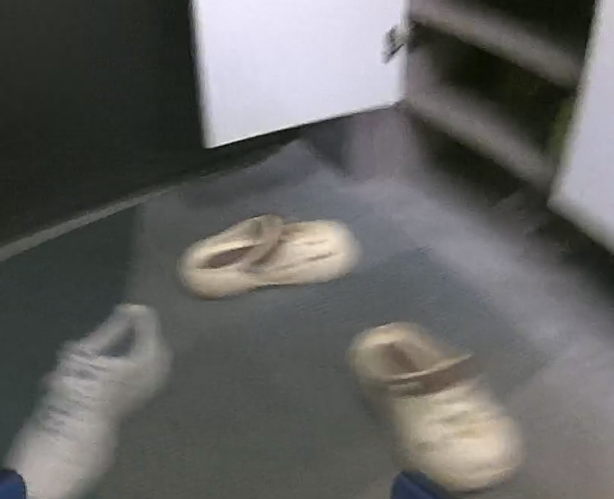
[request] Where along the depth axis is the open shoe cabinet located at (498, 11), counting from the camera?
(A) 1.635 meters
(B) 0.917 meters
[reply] (B) 0.917 meters
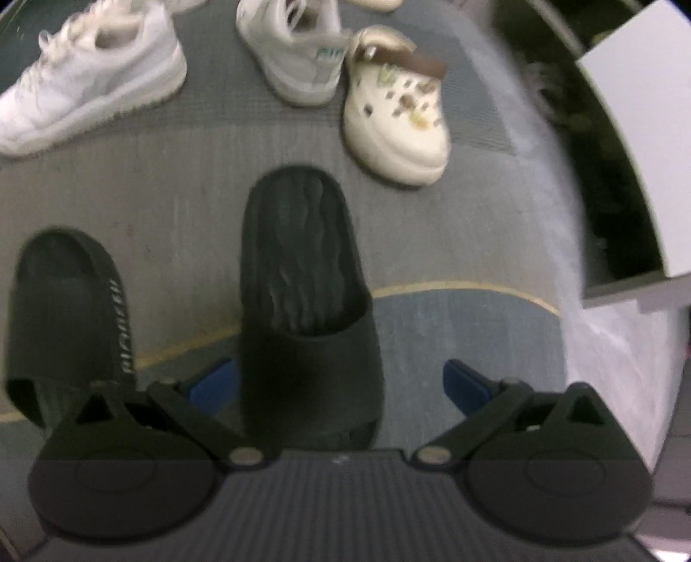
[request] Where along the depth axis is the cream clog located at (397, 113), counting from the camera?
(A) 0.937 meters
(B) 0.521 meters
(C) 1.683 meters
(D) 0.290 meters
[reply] (D) 0.290 meters
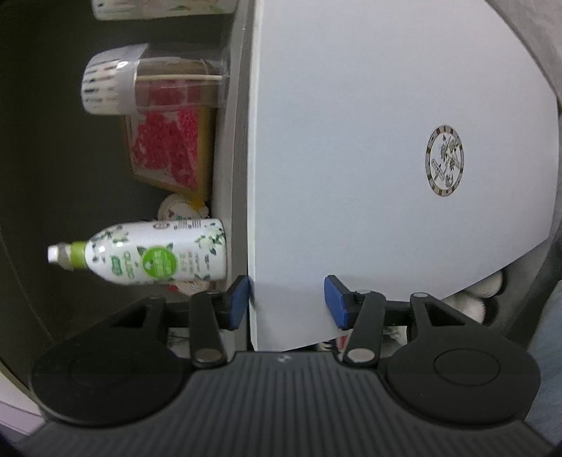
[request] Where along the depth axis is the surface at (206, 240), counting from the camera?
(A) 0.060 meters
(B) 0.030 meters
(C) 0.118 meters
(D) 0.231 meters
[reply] (D) 0.231 meters
